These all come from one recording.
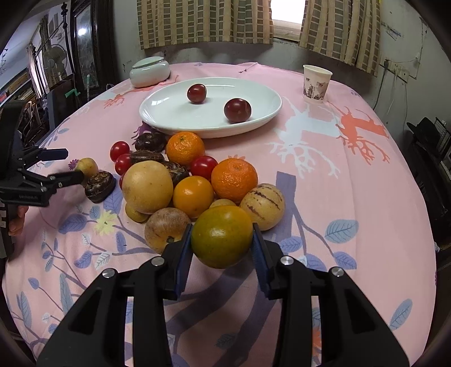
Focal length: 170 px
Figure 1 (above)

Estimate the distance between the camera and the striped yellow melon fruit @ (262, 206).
13.1 cm
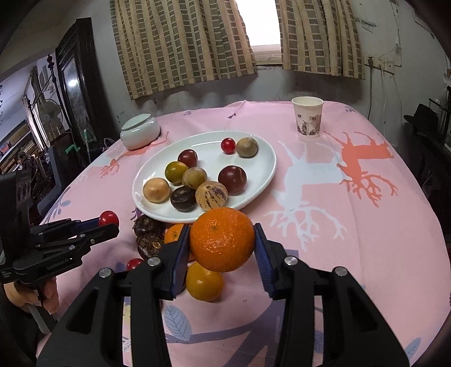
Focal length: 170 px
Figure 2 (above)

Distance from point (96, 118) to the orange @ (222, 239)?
158.0 cm
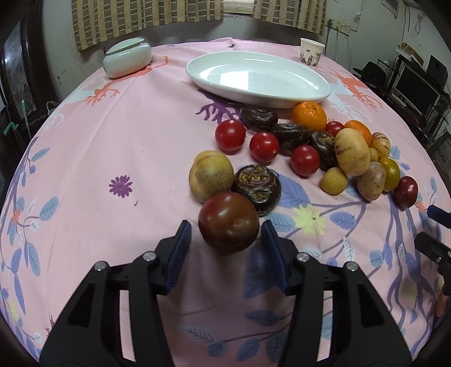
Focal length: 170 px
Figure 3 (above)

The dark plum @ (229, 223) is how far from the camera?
9.5 cm
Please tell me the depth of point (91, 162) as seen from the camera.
16.0 cm
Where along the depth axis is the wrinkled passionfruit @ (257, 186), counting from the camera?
12.8 cm
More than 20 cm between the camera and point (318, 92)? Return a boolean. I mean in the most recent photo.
True
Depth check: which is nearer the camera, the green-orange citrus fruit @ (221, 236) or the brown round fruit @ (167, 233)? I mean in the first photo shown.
The green-orange citrus fruit
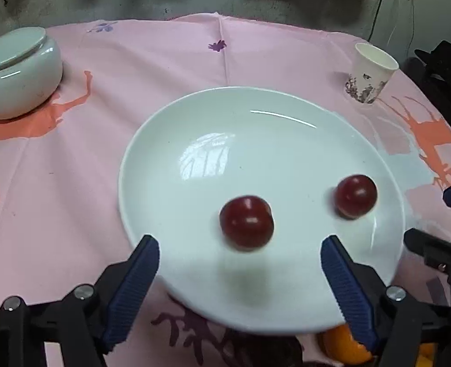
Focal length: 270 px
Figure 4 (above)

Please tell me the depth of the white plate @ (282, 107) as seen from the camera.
30.0 cm
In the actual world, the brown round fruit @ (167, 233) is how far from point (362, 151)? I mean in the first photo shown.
29.8 cm
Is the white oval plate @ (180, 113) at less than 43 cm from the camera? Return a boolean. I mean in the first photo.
True
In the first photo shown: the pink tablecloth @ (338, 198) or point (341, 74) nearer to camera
The pink tablecloth @ (338, 198)
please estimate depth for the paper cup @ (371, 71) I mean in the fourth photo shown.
31.4 cm
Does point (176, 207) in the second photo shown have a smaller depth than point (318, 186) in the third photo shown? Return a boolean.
False
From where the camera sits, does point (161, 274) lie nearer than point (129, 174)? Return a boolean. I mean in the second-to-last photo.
True
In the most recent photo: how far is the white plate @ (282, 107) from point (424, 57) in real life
117.0 cm
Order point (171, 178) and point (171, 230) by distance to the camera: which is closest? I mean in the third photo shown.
Point (171, 230)
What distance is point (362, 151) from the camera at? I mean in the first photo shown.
21.3 cm
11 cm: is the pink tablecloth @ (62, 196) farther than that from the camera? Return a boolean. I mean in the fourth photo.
True
